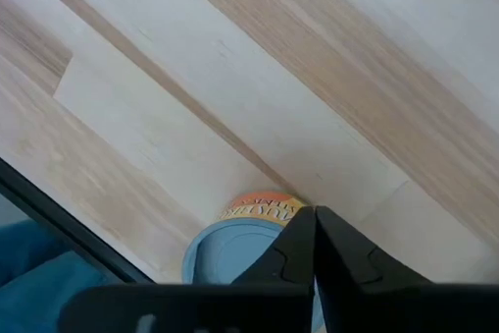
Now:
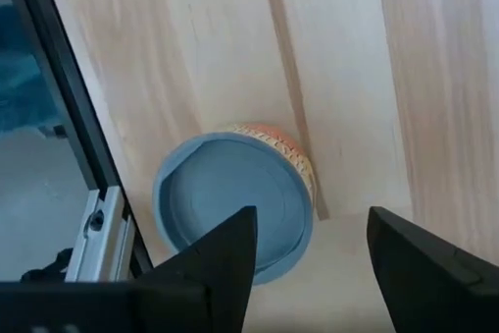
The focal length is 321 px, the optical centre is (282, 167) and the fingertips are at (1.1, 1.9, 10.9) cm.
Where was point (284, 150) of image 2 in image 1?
[261, 210]
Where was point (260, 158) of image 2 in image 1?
[246, 230]
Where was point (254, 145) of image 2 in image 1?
[233, 224]
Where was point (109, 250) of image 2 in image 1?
out of view
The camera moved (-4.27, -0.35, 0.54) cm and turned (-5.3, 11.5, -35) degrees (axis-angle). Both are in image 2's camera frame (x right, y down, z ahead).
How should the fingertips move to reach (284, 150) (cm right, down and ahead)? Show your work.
Match in image 1: (261, 210)
Lens distortion: small
Without the rotation = (261, 210) rotated by (5.3, -11.5, 35) degrees = (186, 143)
Parallax in x = 186 - 284 = -98 px
Pixels from centre = 186 - 282 = -96 px
Depth = (focal length · move right - pixels from centre · move ahead) / parallax = (321 · (-4.27) - (-96) · 0.54) / (-98) = (-1370.67 - (-51.84)) / (-98) = -1318.83 / (-98) = 13.5 cm
Right of the camera = (x - centre x) · depth / focal length = (284 - 282) · 13.5 / 321 = 0.1 cm
Down from the camera = (y - centre y) · depth / focal length = (150 - 167) · 13.5 / 321 = -0.7 cm
Offset = (right, down, depth) - fingertips = (0.1, -0.7, 13.5) - (1.1, 1.9, 10.9) = (-1.0, -2.6, 2.6) cm
Between the fingers? no
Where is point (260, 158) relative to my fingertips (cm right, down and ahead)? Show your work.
Match in image 1: (246, 230)
Lens distortion: small
Without the rotation = (246, 230) rotated by (5.3, -11.5, 35) degrees = (160, 151)
Parallax in x = 160 - 260 = -100 px
Pixels from centre = 160 - 282 = -122 px
Depth = (focal length · move right - pixels from centre · move ahead) / parallax = (321 · (-4.27) - (-122) · 0.54) / (-100) = (-1370.67 - (-65.88)) / (-100) = -1304.79 / (-100) = 13.0 cm
Right of the camera = (x - centre x) · depth / focal length = (260 - 282) · 13.0 / 321 = -0.9 cm
Down from the camera = (y - centre y) · depth / focal length = (158 - 167) · 13.0 / 321 = -0.4 cm
Offset = (right, down, depth) - fingertips = (-0.9, -0.4, 13.0) - (1.1, 1.9, 10.9) = (-2.0, -2.3, 2.1) cm
Between the fingers? no
